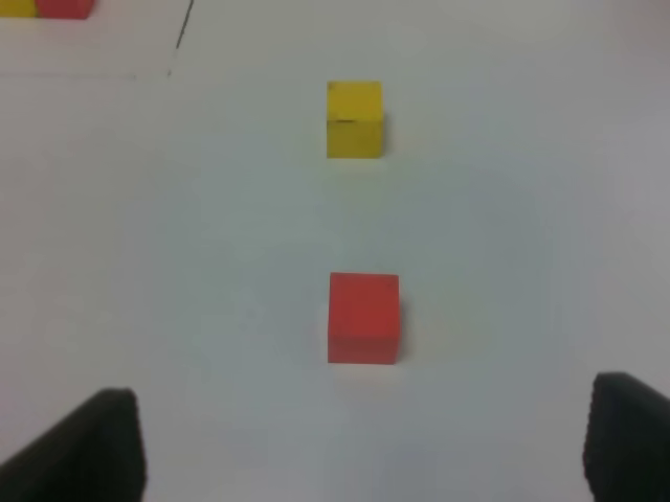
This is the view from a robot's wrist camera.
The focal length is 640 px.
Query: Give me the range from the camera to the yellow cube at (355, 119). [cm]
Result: 44.8 centimetres
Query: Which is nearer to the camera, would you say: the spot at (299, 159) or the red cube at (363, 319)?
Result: The red cube at (363, 319)
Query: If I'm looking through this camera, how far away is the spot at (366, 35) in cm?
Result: 56.7 centimetres
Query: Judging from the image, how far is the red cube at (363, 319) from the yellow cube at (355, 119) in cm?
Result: 16.0 centimetres
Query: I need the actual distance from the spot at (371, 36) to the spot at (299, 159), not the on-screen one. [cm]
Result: 16.1 centimetres
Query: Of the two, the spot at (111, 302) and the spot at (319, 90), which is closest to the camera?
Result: The spot at (111, 302)
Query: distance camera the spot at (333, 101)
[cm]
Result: 45.7 centimetres
